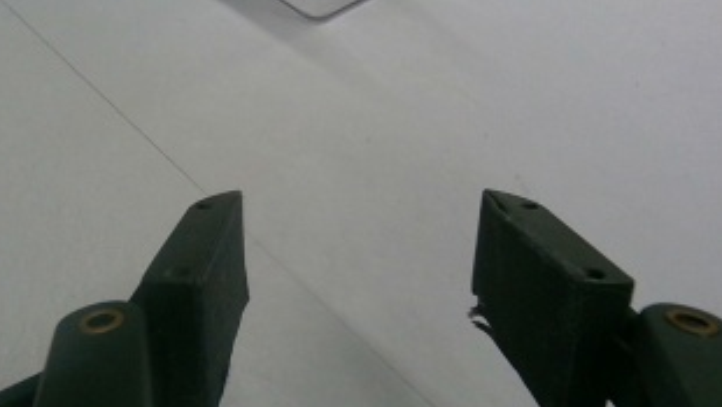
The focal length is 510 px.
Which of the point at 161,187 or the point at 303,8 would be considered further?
the point at 303,8

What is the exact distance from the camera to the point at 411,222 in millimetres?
174

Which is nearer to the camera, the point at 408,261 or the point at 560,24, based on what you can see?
the point at 408,261

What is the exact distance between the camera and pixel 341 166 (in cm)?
18.5

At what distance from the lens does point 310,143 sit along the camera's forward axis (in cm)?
19.0

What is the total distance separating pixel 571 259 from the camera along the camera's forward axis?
3.05 inches

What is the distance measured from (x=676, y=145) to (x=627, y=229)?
5.4 cm

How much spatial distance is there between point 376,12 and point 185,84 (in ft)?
0.326

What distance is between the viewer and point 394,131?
19.9cm

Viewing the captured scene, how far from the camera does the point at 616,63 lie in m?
0.240

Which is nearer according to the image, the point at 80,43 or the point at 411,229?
the point at 411,229

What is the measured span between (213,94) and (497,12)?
0.147 metres

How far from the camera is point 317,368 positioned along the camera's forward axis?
0.141 metres

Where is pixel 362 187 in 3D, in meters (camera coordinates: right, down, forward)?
(0.000, -0.006, 0.180)

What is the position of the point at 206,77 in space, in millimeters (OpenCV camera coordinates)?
(-64, -52, 204)

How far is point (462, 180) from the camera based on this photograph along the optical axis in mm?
188

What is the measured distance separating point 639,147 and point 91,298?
0.677ft

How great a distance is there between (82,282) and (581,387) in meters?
0.135

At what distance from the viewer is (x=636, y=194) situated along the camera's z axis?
194mm

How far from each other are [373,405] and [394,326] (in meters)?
0.024

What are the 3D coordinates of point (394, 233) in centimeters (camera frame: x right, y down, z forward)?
(1.1, 1.0, 17.1)

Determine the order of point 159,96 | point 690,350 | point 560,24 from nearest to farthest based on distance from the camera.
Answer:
point 690,350 < point 159,96 < point 560,24

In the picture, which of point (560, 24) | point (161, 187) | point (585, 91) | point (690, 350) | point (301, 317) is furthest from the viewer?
point (560, 24)
